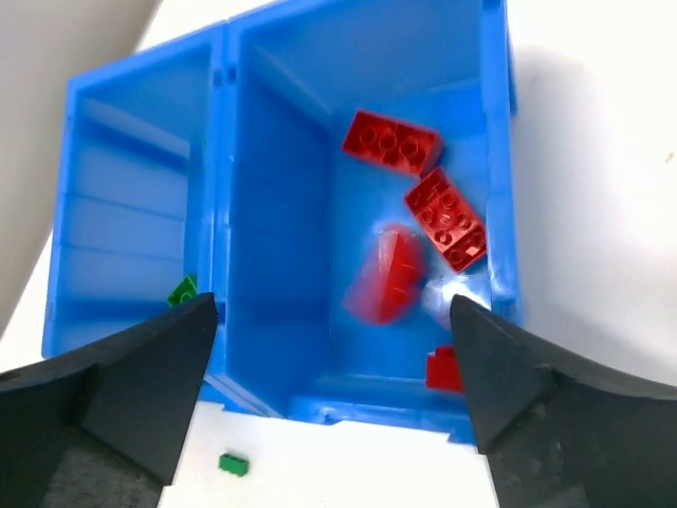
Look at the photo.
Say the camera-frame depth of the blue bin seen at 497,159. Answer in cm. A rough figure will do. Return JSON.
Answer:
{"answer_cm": 17}
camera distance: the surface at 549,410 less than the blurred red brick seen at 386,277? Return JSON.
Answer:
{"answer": true}
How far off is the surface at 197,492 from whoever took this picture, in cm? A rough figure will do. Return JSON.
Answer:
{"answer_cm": 35}
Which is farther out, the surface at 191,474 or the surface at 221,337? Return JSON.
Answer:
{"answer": "surface at 191,474"}
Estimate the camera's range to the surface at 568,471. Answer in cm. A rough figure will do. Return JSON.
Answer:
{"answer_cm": 7}
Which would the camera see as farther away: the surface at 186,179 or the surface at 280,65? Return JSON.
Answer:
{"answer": "surface at 186,179"}
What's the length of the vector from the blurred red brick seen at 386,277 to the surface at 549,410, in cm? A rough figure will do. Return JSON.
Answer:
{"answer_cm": 19}
